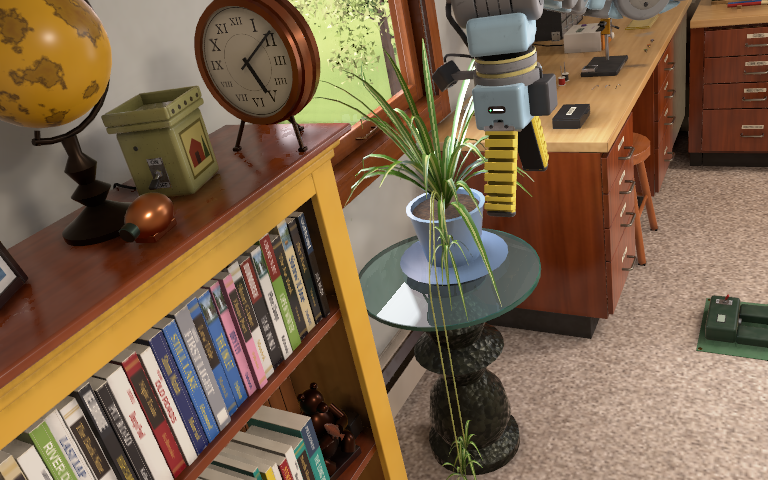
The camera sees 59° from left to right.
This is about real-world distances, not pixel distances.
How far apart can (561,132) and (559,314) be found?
67.2 centimetres

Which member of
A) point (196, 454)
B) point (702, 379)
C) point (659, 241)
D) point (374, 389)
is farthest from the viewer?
point (659, 241)

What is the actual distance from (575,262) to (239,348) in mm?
1461

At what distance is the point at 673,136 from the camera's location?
137.86 inches

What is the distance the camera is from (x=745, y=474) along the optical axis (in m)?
1.82

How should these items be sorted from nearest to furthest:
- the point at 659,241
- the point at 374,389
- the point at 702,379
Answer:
1. the point at 374,389
2. the point at 702,379
3. the point at 659,241

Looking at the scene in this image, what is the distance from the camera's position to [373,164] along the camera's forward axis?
6.835 feet

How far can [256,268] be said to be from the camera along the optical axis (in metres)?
1.18

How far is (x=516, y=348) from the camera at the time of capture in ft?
8.12

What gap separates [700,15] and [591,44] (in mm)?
641

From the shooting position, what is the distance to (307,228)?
1.30 metres

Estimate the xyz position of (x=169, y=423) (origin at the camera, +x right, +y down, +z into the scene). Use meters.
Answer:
(-0.326, 0.279, 1.032)

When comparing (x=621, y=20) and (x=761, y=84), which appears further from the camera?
(x=621, y=20)

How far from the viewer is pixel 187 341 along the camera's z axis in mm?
1050

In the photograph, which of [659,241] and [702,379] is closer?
[702,379]

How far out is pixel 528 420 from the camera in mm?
2149

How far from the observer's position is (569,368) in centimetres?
232.6

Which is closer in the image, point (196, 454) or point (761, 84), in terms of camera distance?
point (196, 454)

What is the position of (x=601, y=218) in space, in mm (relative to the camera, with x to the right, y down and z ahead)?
(700, -69, 2184)

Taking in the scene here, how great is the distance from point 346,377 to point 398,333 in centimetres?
76.9

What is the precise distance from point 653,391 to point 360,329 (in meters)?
1.19

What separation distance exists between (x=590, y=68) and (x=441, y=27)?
0.65 metres

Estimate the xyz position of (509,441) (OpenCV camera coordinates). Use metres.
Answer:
(0.376, 0.603, 2.030)
